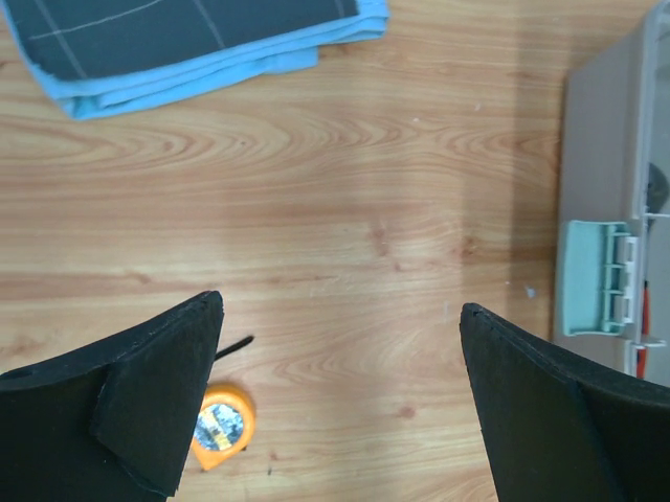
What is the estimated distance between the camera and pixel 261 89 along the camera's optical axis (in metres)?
0.356

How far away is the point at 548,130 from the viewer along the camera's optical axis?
1.345ft

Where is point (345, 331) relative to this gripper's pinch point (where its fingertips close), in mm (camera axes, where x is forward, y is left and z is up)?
(232, -5, -52)

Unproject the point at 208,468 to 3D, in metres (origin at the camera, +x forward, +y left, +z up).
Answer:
(0.344, 0.113, -0.181)

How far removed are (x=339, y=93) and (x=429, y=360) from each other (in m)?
0.265

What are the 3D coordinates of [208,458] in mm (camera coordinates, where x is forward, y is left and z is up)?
(343, 112, -173)

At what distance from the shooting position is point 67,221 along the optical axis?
332 millimetres

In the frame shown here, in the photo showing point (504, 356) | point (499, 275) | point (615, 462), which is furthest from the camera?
point (499, 275)

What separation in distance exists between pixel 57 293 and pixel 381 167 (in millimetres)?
298

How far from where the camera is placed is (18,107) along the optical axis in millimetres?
321

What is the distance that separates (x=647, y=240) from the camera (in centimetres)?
43.1

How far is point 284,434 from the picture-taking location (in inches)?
14.76

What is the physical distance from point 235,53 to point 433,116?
0.186 meters

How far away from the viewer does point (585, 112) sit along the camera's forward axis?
369 millimetres

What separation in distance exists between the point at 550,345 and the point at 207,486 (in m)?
0.365

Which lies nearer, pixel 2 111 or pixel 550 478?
pixel 550 478

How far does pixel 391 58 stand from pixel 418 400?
1.070 ft

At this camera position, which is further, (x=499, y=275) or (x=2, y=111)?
(x=499, y=275)

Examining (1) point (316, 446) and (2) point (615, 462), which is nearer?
(2) point (615, 462)

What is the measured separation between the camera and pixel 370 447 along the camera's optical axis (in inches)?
15.38

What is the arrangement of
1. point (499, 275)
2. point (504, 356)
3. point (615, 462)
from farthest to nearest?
point (499, 275), point (504, 356), point (615, 462)

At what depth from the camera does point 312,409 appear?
1.242 feet

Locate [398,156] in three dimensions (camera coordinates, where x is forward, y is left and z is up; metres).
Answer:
(0.382, -0.053, 0.092)

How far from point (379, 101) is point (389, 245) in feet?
0.436

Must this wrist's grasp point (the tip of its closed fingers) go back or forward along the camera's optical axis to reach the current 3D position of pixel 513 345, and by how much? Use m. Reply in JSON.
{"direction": "back", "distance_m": 0.048}

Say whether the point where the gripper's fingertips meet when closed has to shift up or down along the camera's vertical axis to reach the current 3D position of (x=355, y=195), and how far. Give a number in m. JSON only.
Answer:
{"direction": "up", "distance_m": 0.073}

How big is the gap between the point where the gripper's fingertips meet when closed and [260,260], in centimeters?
22.6
